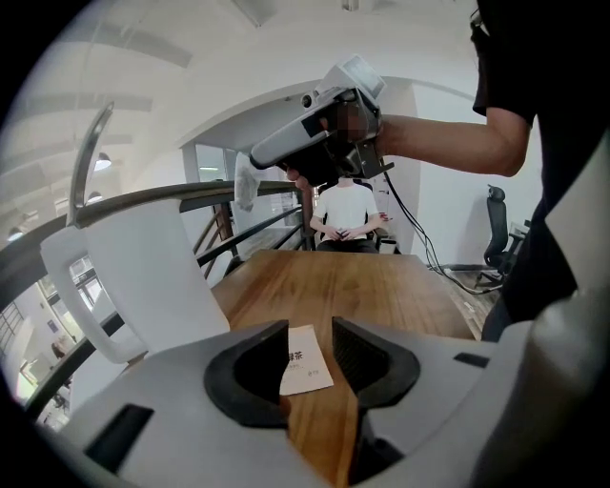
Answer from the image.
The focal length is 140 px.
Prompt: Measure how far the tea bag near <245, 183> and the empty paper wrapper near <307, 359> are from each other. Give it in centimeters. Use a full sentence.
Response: The 3D distance between the tea bag near <245, 183> and the empty paper wrapper near <307, 359> comes to 22.7 cm.

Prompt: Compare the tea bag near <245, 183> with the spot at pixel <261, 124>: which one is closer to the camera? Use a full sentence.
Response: Looking at the tea bag near <245, 183> and the spot at pixel <261, 124>, the camera sits closer to the tea bag near <245, 183>.

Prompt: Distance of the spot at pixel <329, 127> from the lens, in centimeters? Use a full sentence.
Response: Looking through the camera, the spot at pixel <329, 127> is about 12.2 cm away.

